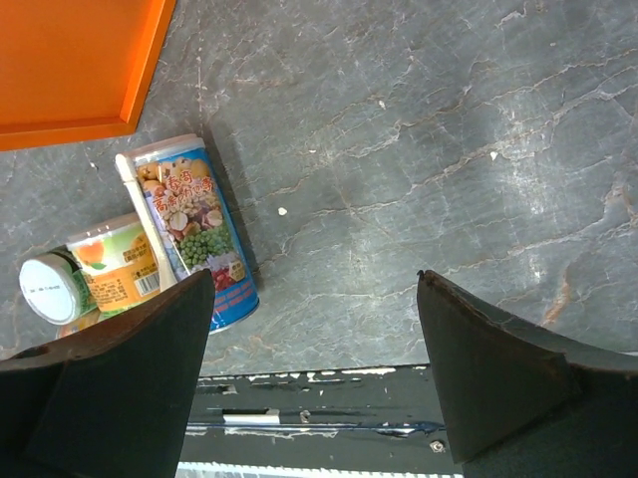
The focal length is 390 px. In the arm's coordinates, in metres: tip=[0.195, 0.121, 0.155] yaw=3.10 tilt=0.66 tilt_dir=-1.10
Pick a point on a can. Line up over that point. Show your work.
Can: at (177, 181)
Where the gripper would land: (387, 202)
Gap right in the picture ≈ -0.136 m
Gap up in the picture ≈ 0.015 m
Picture right, in the arm's axes = (cos(yaw), sin(yaw)) = (cos(3.10), sin(3.10)) = (-0.999, 0.042)
Picture up, in the arm's axes = (-sin(yaw), cos(yaw)) = (-0.042, -0.999)
Move = gap right * picture right + gap up * picture up = -0.136 * (-0.999, 0.042) + 0.015 * (-0.042, -0.999) = (0.135, -0.021) m
New position = tip + move = (0.195, 0.121) + (0.135, -0.021) = (0.330, 0.100) m
Distance to move = sqrt(0.135^2 + (-0.021)^2) = 0.137 m
Lined up already (within 0.02 m)? 0.137 >= 0.02, so no
